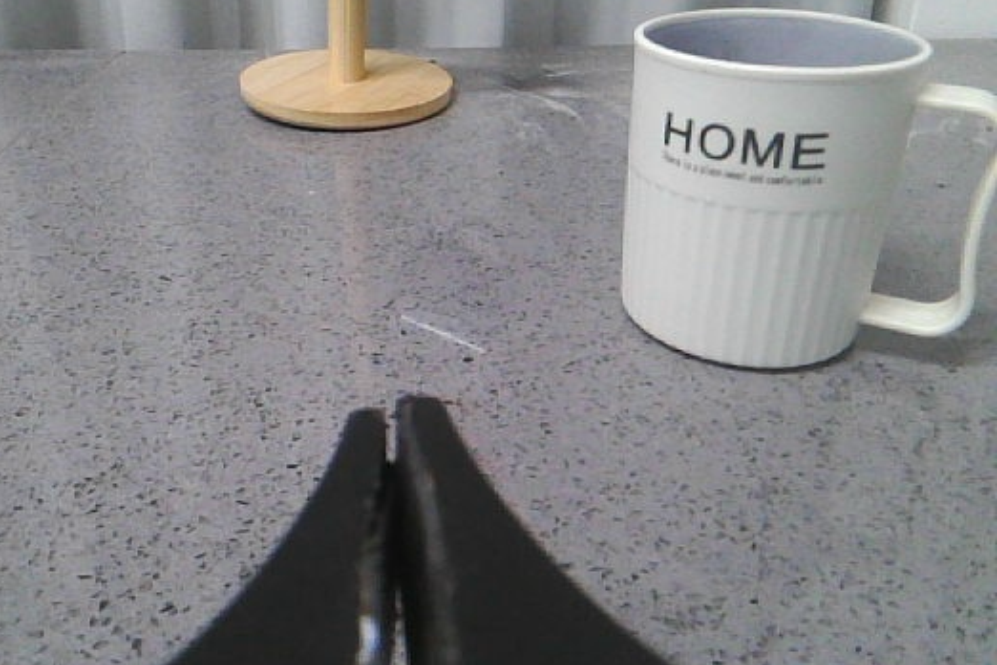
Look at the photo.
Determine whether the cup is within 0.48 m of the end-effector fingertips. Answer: yes
